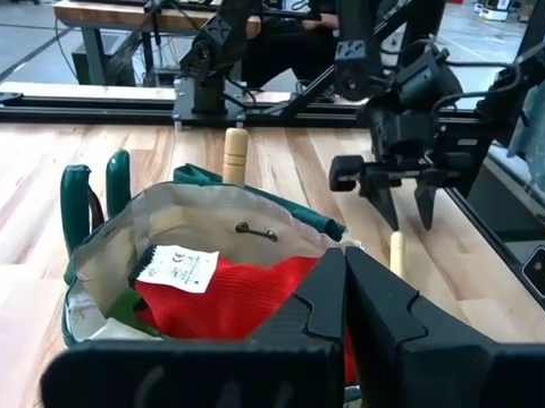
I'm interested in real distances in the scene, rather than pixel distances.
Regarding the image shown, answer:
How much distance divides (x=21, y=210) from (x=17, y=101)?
12.85 inches

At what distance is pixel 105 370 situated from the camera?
3.6 centimetres

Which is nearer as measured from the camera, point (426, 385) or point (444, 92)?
point (426, 385)

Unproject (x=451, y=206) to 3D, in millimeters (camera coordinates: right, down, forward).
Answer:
(266, 4, 523)

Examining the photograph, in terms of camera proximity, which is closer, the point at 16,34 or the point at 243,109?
the point at 243,109

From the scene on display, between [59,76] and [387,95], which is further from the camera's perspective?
[59,76]

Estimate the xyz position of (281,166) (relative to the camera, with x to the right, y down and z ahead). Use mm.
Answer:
(15, -61, 591)

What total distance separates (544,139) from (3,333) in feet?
7.82

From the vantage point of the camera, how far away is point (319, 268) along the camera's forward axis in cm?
8.8

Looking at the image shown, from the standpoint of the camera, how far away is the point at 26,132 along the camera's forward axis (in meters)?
0.63

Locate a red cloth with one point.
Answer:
(251, 296)

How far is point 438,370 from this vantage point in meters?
0.04

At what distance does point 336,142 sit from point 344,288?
0.62 meters

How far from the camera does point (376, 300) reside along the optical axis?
7.0cm

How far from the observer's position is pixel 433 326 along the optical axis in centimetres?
5.9

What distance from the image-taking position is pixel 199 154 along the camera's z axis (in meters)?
0.61

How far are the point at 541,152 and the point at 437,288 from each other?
6.800 feet

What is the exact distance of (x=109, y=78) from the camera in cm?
183.8
